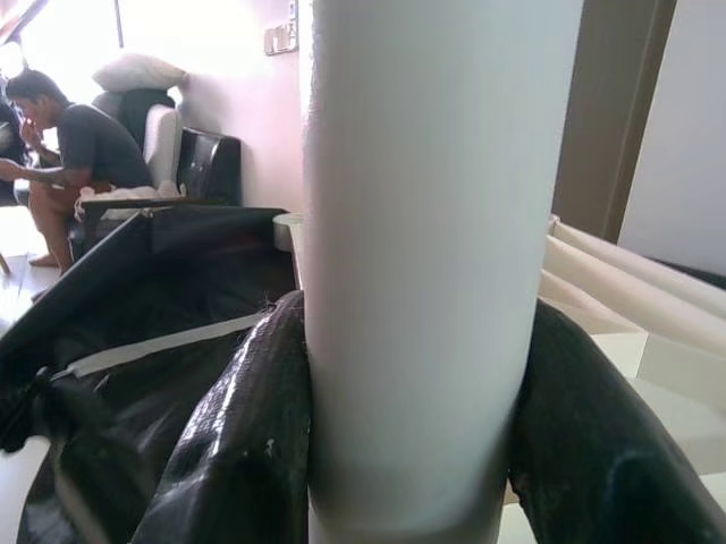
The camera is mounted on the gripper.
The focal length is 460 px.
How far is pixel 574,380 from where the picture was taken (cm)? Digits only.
6.3
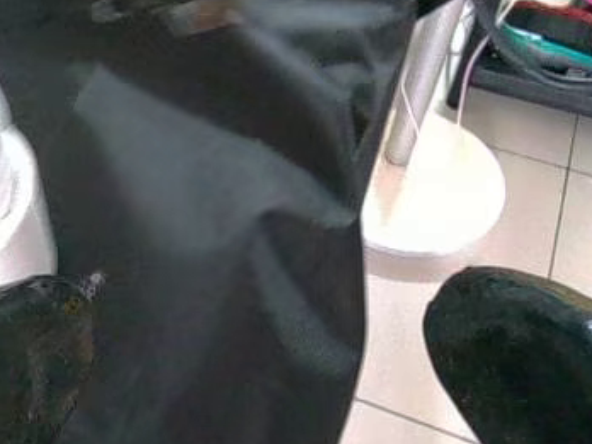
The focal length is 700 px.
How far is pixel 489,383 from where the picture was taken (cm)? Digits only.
8.8
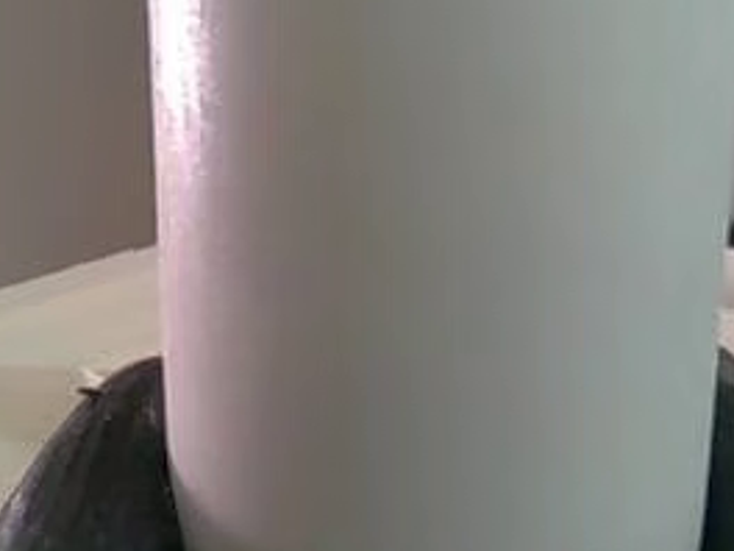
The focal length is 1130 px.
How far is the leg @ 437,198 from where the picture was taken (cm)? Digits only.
5.9
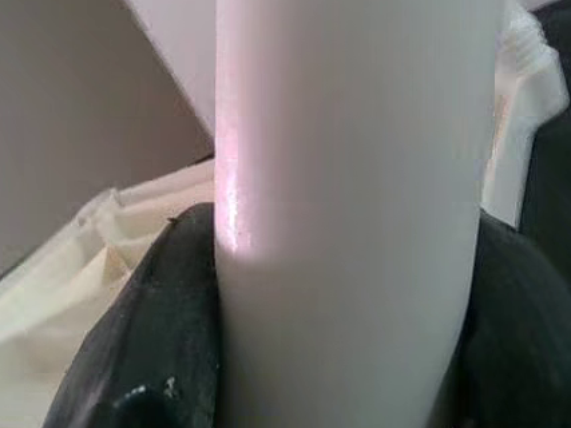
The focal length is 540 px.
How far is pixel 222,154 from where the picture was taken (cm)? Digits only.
6.9
